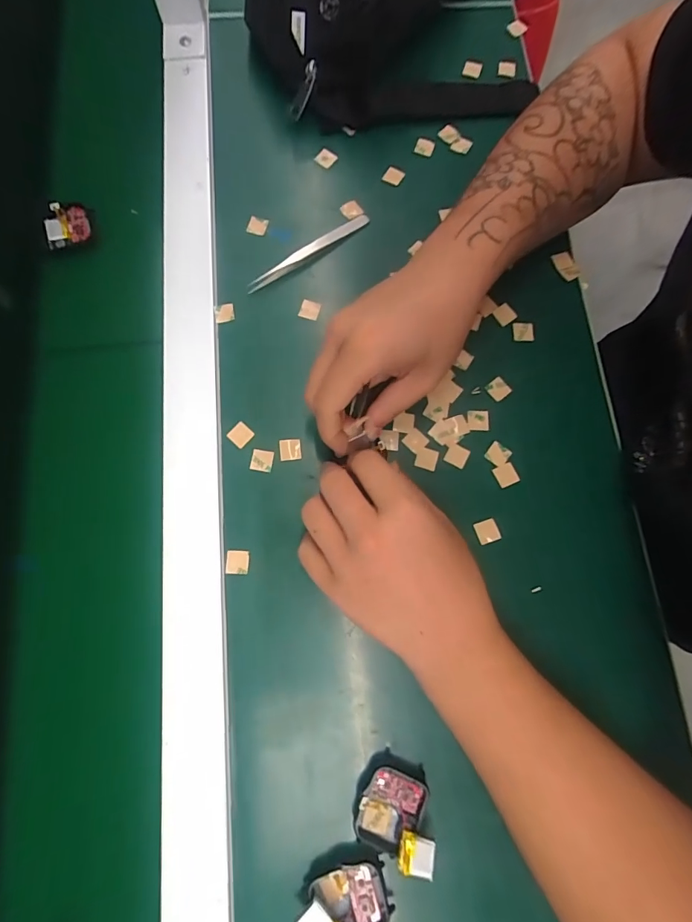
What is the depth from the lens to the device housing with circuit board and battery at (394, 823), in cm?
26.6
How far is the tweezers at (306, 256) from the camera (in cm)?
36.1
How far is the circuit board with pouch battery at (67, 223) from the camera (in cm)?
36.3
